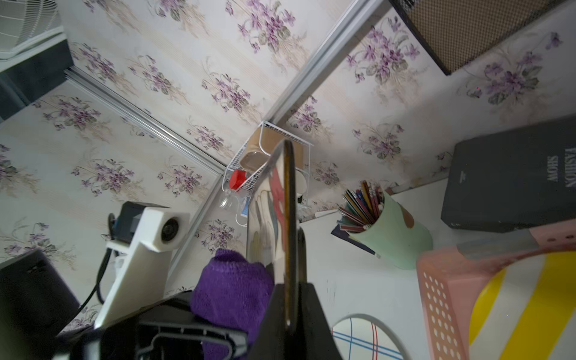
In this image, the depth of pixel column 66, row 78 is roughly 62 cm.
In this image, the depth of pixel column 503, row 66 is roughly 34 cm.
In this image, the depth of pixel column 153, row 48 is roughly 51 cm.
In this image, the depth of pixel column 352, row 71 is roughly 42 cm.
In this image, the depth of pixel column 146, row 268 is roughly 16 cm.
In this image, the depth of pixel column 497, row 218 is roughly 32 cm.
